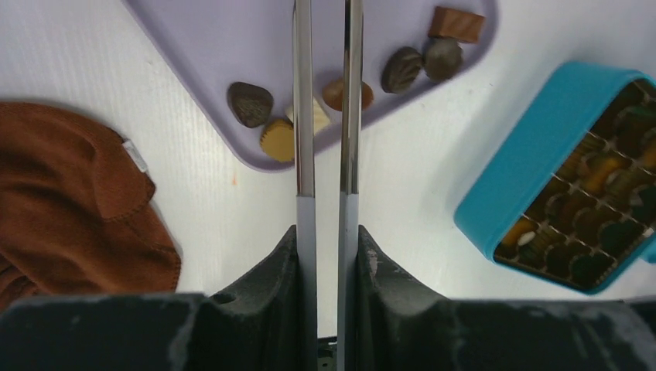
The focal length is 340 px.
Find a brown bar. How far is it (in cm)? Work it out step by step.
Position in the image: (456, 23)
Opposite edges: (433, 21), (480, 29)
Size in the image = sqrt((480 - 433)^2 + (29 - 21)^2) = 48 px
Real size ≈ 3.5 cm
Distance from the camera = focal length * real size / size in the image = 340 * 3.5 / 48 = 24.8 cm
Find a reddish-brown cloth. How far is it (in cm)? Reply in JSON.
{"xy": [87, 245], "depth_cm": 24.4}
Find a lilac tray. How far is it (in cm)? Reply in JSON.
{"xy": [222, 39], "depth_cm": 22.1}
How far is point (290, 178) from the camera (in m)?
0.28
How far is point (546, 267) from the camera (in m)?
0.33
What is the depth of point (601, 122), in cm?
27.1
